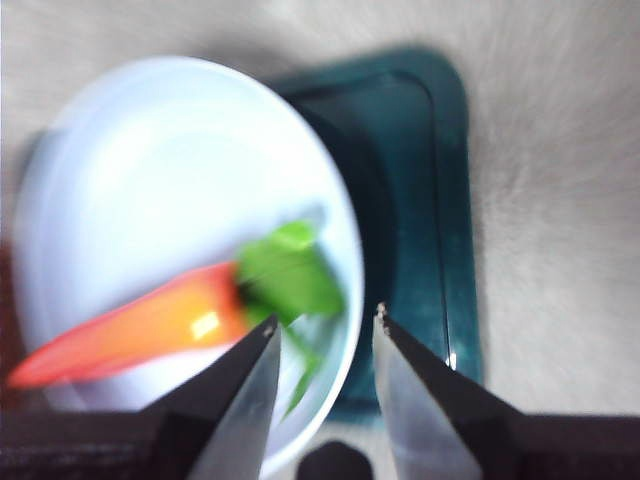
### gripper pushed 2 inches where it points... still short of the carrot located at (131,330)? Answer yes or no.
yes

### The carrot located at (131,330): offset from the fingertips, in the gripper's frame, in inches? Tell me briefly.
Go 3.6 inches left, 1.7 inches down and 2.9 inches forward.

